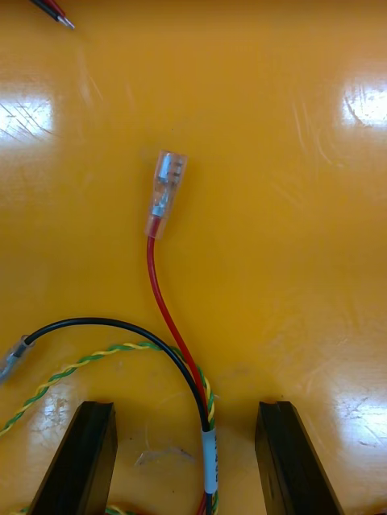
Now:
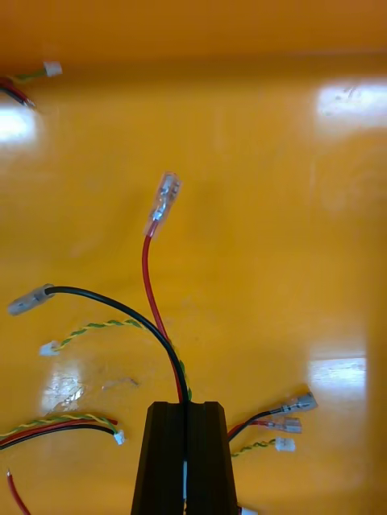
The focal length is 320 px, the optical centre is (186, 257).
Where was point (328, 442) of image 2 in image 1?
out of view
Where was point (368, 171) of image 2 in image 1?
out of view
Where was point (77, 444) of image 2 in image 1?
out of view
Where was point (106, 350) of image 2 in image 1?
[147, 405]
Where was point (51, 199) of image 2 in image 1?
[86, 172]
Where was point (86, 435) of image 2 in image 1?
out of view
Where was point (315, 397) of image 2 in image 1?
out of view
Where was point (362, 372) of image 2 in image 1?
out of view
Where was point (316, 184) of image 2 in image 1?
out of view
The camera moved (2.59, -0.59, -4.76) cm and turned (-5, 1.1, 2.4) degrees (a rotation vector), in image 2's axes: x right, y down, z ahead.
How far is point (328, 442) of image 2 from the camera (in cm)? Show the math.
Same point in image 1: out of view, so can't triangulate
Depth by eye ≈ 17.3 cm
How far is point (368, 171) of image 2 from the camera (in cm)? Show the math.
Same point in image 1: out of view, so can't triangulate
Depth by eye ≈ 13.4 cm
